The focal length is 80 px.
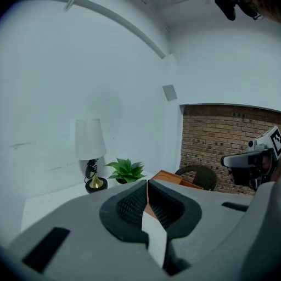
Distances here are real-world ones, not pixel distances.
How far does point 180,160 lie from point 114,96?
1.300 m

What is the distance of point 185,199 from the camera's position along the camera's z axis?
0.051 metres

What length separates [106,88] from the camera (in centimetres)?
47.6

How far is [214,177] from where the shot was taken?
61.1cm

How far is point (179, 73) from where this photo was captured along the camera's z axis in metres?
0.910

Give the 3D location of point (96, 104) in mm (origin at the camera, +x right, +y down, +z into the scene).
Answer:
(-271, -222, 451)

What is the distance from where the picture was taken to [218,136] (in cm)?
85.4

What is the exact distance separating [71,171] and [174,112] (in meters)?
1.232

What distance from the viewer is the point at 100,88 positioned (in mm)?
448

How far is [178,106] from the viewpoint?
102.8cm

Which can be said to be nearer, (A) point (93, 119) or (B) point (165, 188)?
(B) point (165, 188)

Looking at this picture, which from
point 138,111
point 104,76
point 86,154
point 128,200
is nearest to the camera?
point 128,200

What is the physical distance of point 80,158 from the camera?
0.311m

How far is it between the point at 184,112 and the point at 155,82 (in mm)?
637

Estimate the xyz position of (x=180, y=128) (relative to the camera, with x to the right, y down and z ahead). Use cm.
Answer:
(60.5, -18.6, 115.5)

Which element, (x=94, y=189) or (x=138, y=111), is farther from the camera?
(x=138, y=111)

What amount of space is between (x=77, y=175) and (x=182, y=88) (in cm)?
141.7
